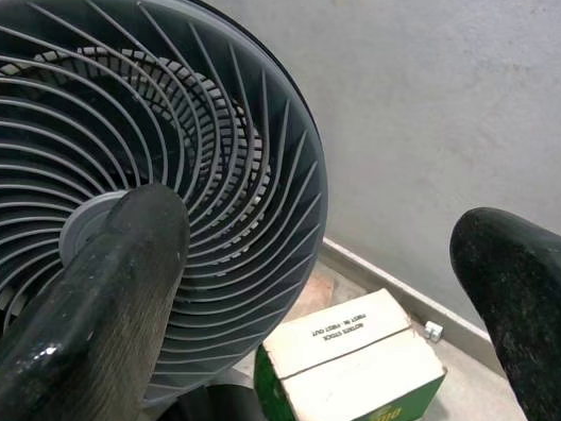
Are the camera and the spot at pixel x=448, y=13 less than 90 centimetres apart? Answer: yes
I need to know if the spot at pixel x=32, y=55 is closer than 9 centimetres to the camera. Answer: no
Please tell me the depth of the spot at pixel x=255, y=260 as seen from the camera. Answer: The z-distance from the camera to the spot at pixel x=255, y=260 is 27.9 centimetres.
Which is the closer of the two, the spot at pixel x=106, y=269 or the spot at pixel x=371, y=204? Answer: Of the spot at pixel x=106, y=269 and the spot at pixel x=371, y=204, the shallower in depth is the spot at pixel x=106, y=269.
I'd like the distance from the camera to the spot at pixel x=468, y=100. Answer: The spot at pixel x=468, y=100 sits 62.7 centimetres from the camera.
Quick one: depth of the spot at pixel x=543, y=4? Answer: The scene depth at the spot at pixel x=543, y=4 is 50.1 centimetres.
How long would a straight line from the spot at pixel x=371, y=204 to the spot at pixel x=468, y=100 be? Answer: Measured point to point, the spot at pixel x=371, y=204 and the spot at pixel x=468, y=100 are 31.0 centimetres apart.
